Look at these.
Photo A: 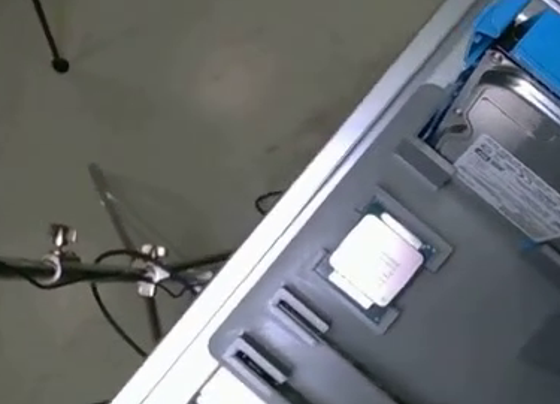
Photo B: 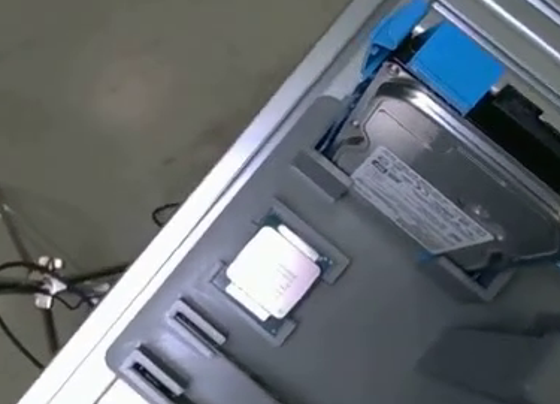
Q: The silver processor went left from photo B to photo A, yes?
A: No
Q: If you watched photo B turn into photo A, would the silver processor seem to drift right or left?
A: Right
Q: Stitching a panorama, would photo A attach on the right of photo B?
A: No
